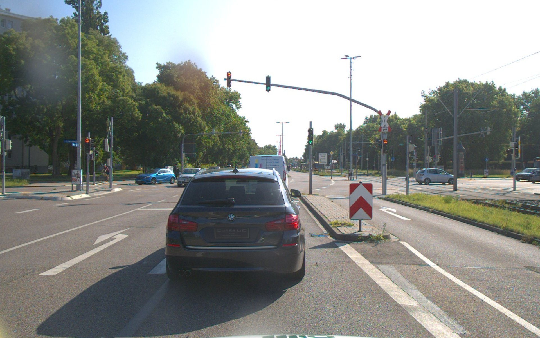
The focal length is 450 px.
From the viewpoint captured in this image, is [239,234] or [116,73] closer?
[239,234]

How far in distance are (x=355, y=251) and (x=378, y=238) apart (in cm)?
131

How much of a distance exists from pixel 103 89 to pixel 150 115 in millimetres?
7764

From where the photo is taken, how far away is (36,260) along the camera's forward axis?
7674 millimetres

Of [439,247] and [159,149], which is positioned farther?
[159,149]

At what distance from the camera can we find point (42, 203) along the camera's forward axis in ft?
67.8

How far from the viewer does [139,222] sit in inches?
498

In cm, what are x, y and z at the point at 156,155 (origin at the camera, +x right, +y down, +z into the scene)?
(-1549, -128, 5946)

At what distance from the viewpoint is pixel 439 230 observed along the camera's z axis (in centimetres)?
1119

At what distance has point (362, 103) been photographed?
88.4 ft

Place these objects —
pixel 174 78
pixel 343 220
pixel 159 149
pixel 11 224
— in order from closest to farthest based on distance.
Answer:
pixel 343 220, pixel 11 224, pixel 159 149, pixel 174 78

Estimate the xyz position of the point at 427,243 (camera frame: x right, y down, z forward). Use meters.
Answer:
(3.07, 1.48, 9.10)

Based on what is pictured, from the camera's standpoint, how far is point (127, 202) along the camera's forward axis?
2078cm

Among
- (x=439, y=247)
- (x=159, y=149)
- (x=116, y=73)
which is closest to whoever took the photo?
(x=439, y=247)

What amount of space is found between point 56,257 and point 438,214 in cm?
1222

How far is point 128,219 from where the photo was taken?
1355 cm

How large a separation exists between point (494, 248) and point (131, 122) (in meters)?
49.5

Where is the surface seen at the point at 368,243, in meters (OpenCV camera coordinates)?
(1.97, 1.54, 9.49)

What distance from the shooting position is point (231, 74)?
26513mm

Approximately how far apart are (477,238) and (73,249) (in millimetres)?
8452

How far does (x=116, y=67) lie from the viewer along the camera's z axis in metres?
53.6

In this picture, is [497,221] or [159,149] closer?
[497,221]

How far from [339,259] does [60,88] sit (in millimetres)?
47048
